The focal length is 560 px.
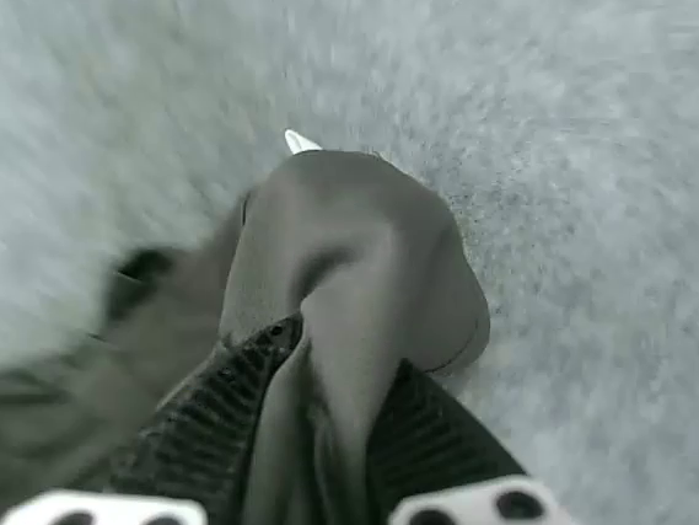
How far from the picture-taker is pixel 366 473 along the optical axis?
93mm

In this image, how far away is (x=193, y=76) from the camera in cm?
21.0

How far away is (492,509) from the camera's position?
77mm

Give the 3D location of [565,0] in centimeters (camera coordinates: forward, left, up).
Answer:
(21.2, -8.3, 10.0)

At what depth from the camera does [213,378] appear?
0.11 m

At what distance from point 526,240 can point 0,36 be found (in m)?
0.22

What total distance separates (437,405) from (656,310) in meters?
0.17

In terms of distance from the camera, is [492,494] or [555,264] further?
[555,264]

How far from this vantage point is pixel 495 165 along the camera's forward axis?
0.716 feet

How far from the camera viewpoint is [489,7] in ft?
0.69

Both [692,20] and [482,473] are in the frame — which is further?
[692,20]

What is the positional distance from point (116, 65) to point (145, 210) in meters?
0.06

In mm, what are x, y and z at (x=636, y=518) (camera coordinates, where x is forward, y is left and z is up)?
(240, -121, -107)

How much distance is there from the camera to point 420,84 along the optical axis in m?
0.21

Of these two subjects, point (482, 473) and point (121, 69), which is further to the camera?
point (121, 69)

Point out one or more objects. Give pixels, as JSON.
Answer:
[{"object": "dark grey shirt", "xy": [354, 251]}]

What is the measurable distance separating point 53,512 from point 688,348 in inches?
9.29

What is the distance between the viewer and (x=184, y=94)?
0.21 m
